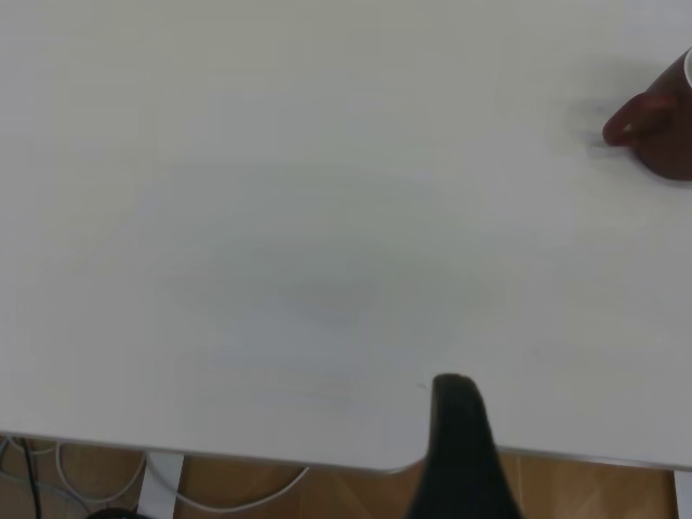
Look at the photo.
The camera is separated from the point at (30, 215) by 43.9 centimeters.
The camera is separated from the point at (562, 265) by 46.0 centimeters.
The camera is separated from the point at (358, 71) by 50.7 centimeters.
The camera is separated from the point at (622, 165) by 49.5 centimeters.
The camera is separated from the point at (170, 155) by 46.8 centimeters.
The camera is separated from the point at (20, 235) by 43.3 centimeters.
